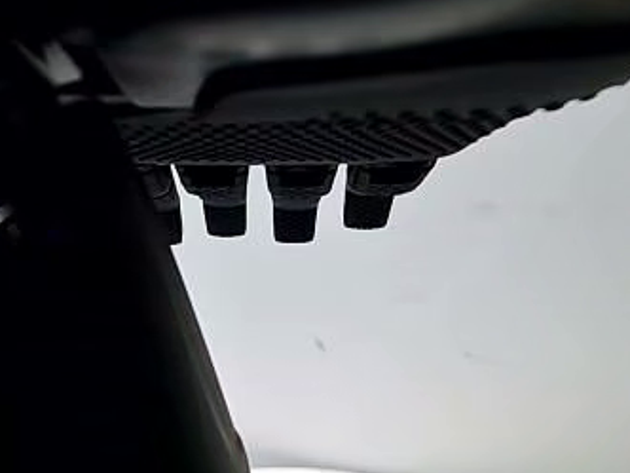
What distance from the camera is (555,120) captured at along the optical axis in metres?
0.673

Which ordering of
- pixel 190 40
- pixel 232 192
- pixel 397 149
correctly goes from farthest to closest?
pixel 232 192
pixel 397 149
pixel 190 40

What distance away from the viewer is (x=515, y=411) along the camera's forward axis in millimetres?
746

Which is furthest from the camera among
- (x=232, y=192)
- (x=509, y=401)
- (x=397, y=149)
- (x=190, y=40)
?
(x=509, y=401)

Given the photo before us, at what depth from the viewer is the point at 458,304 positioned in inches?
28.74

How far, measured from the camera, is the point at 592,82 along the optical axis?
0.067 meters

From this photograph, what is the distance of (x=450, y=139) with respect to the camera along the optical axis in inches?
3.34

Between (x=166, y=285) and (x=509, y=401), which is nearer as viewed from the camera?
(x=166, y=285)

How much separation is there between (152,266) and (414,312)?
2.323 ft

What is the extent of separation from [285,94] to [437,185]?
2.176 feet

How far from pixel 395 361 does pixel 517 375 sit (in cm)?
14.9

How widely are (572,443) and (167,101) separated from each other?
815 millimetres

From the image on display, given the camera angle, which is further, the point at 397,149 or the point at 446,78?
the point at 397,149

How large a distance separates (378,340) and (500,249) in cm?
18.5

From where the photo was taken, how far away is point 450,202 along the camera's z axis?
0.709m

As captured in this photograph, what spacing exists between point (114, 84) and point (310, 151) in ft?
0.108

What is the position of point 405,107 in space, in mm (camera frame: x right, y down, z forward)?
(10, -14, 69)

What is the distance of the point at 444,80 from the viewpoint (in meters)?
0.063

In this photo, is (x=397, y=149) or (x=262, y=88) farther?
(x=397, y=149)

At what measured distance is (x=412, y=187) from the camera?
0.121m

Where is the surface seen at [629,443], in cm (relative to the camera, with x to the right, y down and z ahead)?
(39.3, 26.1, 73.3)

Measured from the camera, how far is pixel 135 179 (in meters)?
0.057

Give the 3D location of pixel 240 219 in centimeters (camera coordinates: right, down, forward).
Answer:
(-2.2, -0.5, 16.8)
